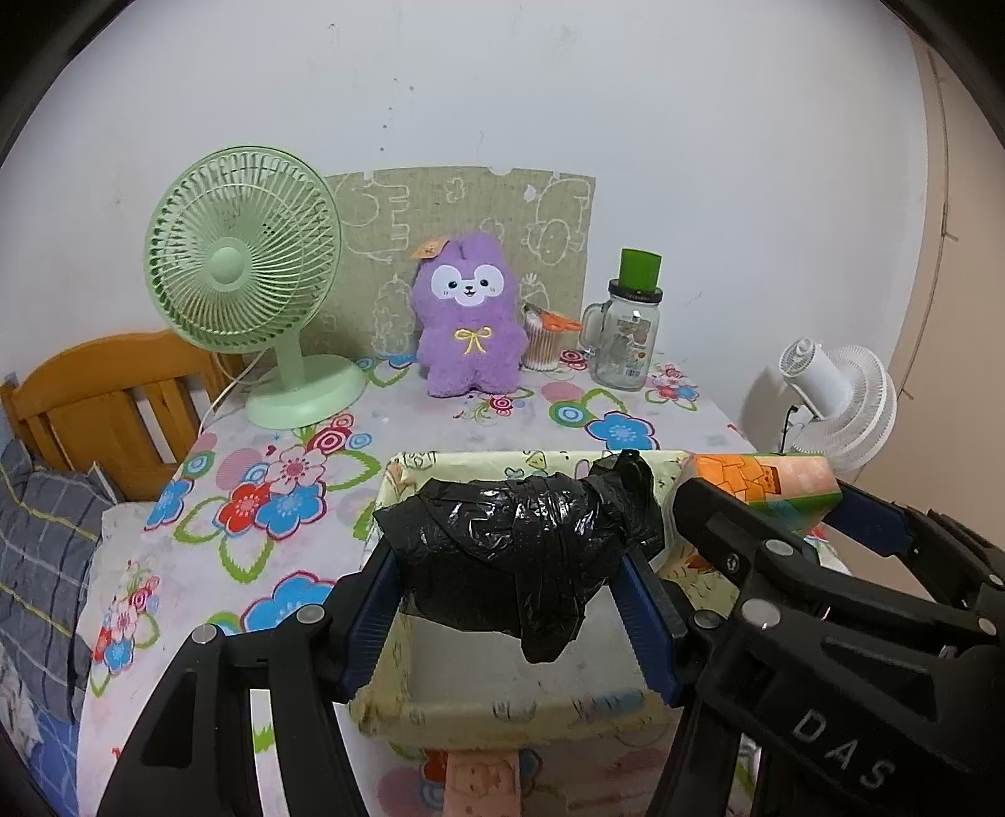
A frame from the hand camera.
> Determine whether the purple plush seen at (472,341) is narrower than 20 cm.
Yes.
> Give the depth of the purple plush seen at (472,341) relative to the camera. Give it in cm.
44.4
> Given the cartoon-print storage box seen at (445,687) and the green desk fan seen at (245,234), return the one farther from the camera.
green desk fan
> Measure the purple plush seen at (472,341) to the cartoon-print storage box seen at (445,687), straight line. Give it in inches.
14.3
